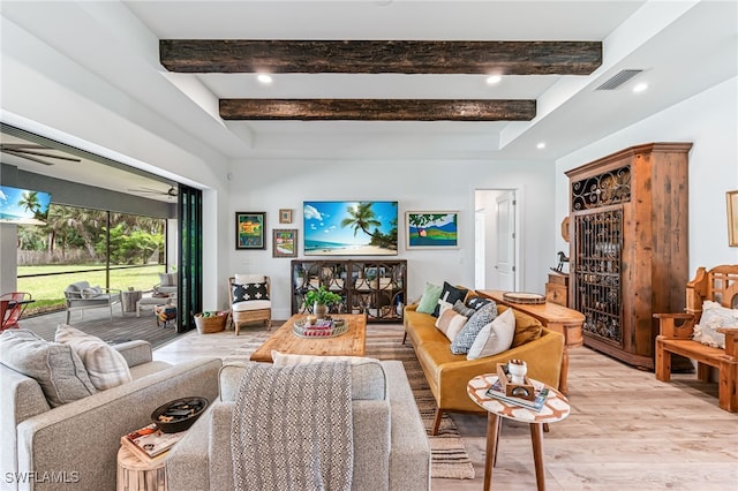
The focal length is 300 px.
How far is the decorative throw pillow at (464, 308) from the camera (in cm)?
279.9
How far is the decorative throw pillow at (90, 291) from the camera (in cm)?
452.7
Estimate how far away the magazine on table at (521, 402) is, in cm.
149.0
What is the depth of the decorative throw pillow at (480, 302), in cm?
270.3
